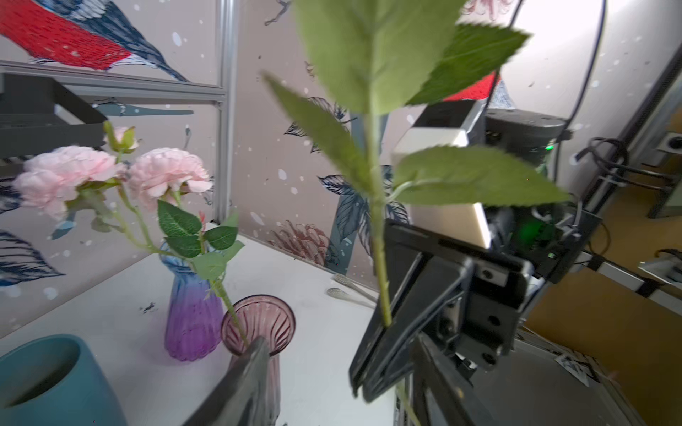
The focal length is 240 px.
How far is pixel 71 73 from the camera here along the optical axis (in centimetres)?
39.6

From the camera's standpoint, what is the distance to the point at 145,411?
386 millimetres

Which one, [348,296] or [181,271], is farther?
[348,296]

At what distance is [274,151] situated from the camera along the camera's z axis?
758mm

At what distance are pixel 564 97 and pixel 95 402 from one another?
90.0cm

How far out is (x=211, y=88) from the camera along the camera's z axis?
2.187 feet

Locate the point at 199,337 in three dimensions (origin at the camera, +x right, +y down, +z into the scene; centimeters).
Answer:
(-26.1, 22.6, 44.6)

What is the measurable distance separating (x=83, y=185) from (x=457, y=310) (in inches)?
13.02

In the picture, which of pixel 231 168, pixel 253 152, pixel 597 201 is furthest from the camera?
pixel 231 168

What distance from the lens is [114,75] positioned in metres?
0.457

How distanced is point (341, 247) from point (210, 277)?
21.74 inches

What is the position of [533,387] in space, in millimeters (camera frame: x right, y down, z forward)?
(483, 418, 596)

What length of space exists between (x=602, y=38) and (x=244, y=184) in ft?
3.142

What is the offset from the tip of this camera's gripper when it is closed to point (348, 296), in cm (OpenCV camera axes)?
(2.8, 19.3, 60.7)

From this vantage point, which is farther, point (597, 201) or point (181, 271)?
point (597, 201)

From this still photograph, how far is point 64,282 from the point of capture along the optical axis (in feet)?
1.666

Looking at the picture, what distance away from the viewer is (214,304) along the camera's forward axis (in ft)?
1.478

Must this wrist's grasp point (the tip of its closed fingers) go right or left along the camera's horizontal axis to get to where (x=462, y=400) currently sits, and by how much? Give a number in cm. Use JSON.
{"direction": "right", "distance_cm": 3.3}

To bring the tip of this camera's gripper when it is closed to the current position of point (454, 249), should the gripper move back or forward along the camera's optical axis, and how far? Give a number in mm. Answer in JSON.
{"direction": "forward", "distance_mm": 66}

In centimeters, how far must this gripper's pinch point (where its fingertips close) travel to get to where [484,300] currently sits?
10.5

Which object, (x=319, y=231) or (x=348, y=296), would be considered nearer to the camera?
(x=348, y=296)

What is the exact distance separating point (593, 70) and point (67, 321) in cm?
116.1

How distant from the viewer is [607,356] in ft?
2.314

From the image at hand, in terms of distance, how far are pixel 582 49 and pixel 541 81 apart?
0.077 m

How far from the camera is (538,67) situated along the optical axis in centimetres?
51.2

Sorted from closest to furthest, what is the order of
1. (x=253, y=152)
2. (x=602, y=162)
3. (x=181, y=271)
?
(x=181, y=271), (x=602, y=162), (x=253, y=152)

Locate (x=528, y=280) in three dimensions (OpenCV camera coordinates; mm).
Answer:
(104, 38, 133)
